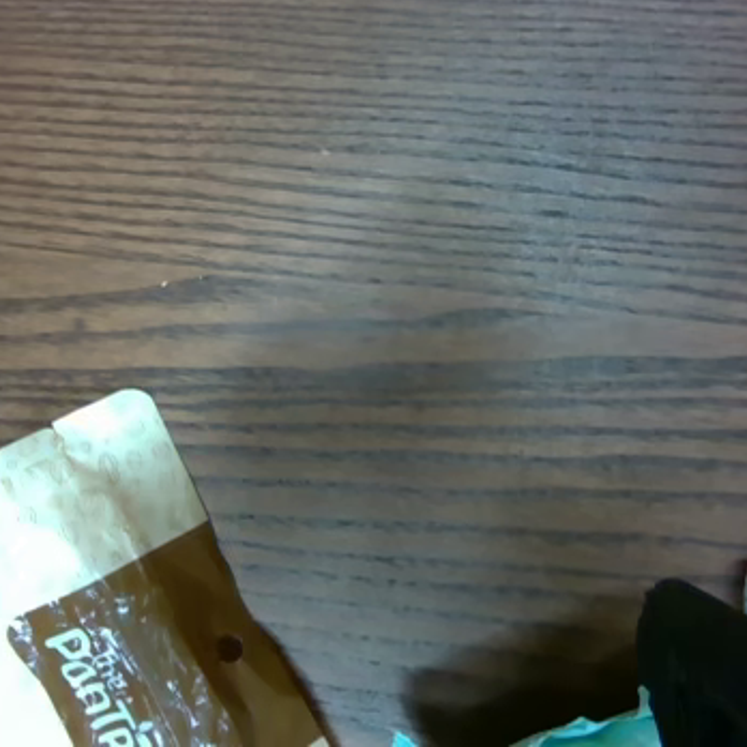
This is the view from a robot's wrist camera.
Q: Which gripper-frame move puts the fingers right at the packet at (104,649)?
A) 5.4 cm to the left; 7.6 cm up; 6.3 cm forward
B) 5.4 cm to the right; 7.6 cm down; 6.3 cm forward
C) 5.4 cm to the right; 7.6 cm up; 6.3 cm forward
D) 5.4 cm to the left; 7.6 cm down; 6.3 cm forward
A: D
